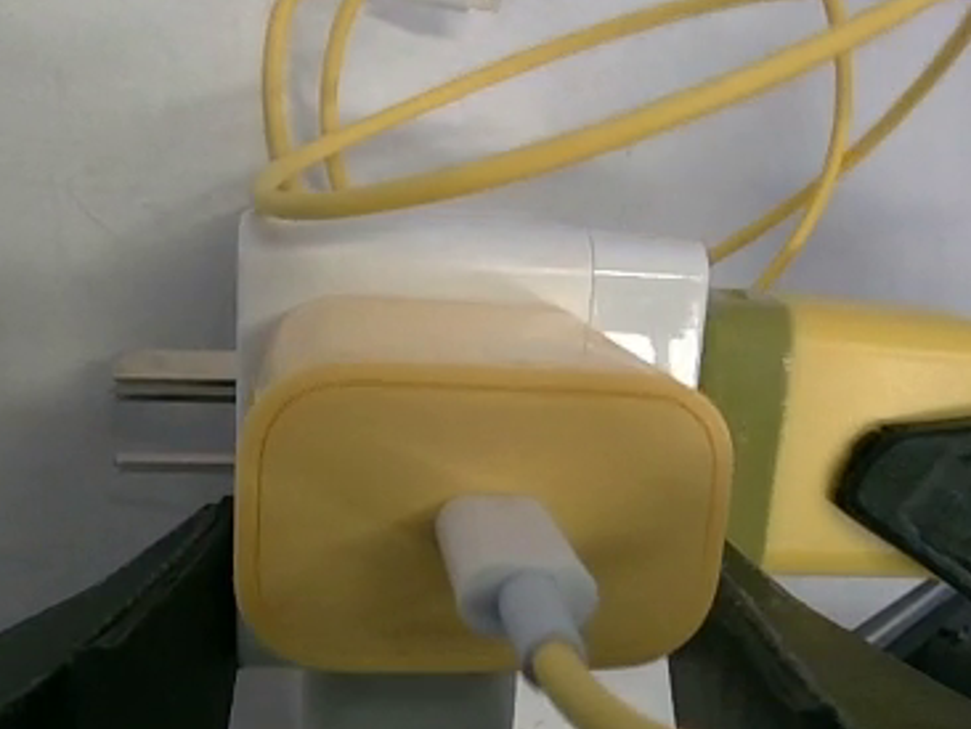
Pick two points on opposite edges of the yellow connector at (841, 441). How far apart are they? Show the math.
Physical span ~ 4.1 cm
Edges: (827, 575), (857, 303)
Apparent span = sqrt((857 - 827)**2 + (575 - 303)**2) = 274 px
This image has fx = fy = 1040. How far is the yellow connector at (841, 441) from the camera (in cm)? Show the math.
Distance from the camera = focal length * physical span / apparent span = 1040 * 4.1 / 274 = 15.6 cm
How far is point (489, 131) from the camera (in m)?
0.225
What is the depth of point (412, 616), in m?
0.102
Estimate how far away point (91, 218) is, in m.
0.158
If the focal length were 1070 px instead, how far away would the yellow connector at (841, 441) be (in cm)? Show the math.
Distance from the camera = focal length * physical span / apparent span = 1070 * 4.1 / 274 = 16.0 cm
